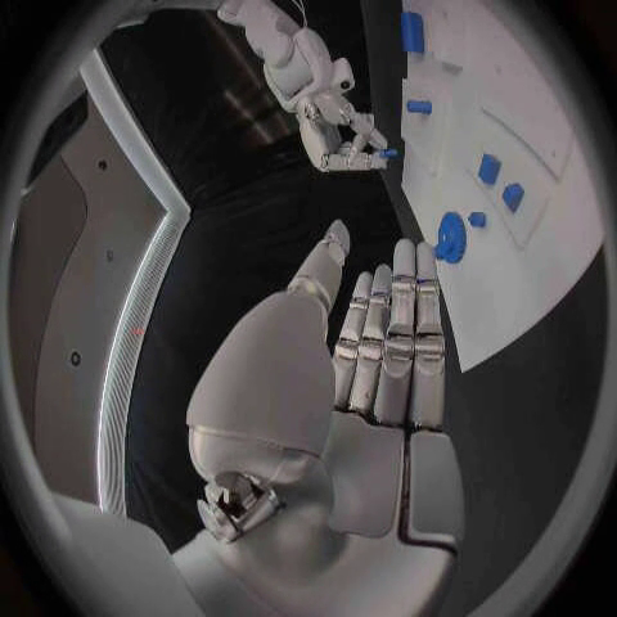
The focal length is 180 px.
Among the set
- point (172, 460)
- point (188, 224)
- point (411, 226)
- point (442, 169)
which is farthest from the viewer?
point (188, 224)

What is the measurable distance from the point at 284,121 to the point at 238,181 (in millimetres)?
630

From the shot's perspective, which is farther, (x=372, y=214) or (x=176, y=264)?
(x=176, y=264)

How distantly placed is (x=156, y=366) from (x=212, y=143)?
1.517 m

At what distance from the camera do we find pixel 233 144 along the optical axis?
3.719ft

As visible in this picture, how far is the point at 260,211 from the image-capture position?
1130 mm

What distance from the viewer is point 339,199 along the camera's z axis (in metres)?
0.950

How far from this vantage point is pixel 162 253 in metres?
1.282

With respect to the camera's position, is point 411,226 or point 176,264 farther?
point 176,264

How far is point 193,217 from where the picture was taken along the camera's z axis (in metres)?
1.504

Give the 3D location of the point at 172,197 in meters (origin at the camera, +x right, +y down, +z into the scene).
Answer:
(-1.402, -0.924, 1.322)

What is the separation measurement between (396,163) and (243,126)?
4.290ft

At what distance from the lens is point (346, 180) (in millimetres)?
999

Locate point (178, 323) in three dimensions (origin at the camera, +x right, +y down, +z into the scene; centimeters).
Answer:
(-91.2, 7.7, 100.7)

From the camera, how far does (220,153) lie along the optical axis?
3.882ft

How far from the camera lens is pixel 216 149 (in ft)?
3.794

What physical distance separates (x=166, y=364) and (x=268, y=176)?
1.390 meters

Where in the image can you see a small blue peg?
[390, 153]
